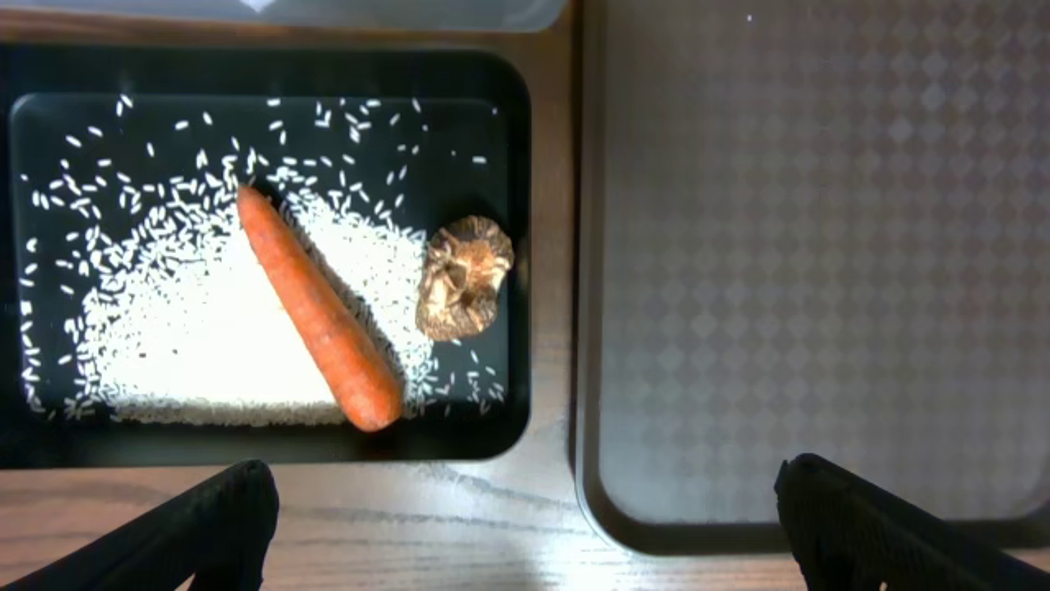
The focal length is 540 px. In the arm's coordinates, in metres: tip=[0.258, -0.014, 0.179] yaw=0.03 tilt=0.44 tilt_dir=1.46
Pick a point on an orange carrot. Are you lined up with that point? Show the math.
Orange carrot: pixel (355, 370)
Spot straight below the gripper: (503, 350)
Offset right in the image ≈ -0.071 m
Offset up in the image ≈ -0.006 m
Image right, in the arm's axes = (cos(yaw), sin(yaw)) = (cos(0.03), sin(0.03)) = (1.000, 0.030)
Image up, in the arm's axes = (-sin(yaw), cos(yaw)) = (-0.030, 1.000)
Move = offset right * image right + offset up * image up = -0.071 * (1.000, 0.030) + (-0.006) * (-0.030, 1.000) = (-0.071, -0.008) m
Target = tip + move = (0.258, -0.014) + (-0.071, -0.008) = (0.187, -0.022) m
Length of the move = sqrt((-0.071)^2 + (-0.008)^2) = 0.071 m
Lined up (within 0.02 m)? 0.071 >= 0.02, so no
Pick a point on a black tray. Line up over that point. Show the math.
Black tray: pixel (468, 79)
Spot straight below the gripper: (503, 350)
Offset right in the image ≈ -0.020 m
Offset up in the image ≈ 0.138 m
Image right, in the arm's axes = (cos(yaw), sin(yaw)) = (cos(0.03), sin(0.03)) = (1.000, 0.030)
Image up, in the arm's axes = (-sin(yaw), cos(yaw)) = (-0.030, 1.000)
Move = offset right * image right + offset up * image up = -0.020 * (1.000, 0.030) + 0.138 * (-0.030, 1.000) = (-0.024, 0.137) m
Target = tip + move = (0.258, -0.014) + (-0.024, 0.137) = (0.234, 0.123) m
Length of the move = sqrt((-0.024)^2 + 0.137^2) = 0.139 m
Lined up before moving (within 0.02 m)? 0.139 >= 0.02, so no
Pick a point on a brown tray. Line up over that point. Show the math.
Brown tray: pixel (814, 215)
Spot straight below the gripper: (503, 350)
Offset right in the image ≈ 0.166 m
Offset up in the image ≈ 0.075 m
Image right, in the arm's axes = (cos(yaw), sin(yaw)) = (cos(0.03), sin(0.03)) = (1.000, 0.030)
Image up, in the arm's axes = (-sin(yaw), cos(yaw)) = (-0.030, 1.000)
Move = offset right * image right + offset up * image up = 0.166 * (1.000, 0.030) + 0.075 * (-0.030, 1.000) = (0.164, 0.080) m
Target = tip + move = (0.258, -0.014) + (0.164, 0.080) = (0.422, 0.066) m
Length of the move = sqrt(0.164^2 + 0.080^2) = 0.182 m
Lined up before moving (within 0.02 m)? 0.182 >= 0.02, so no
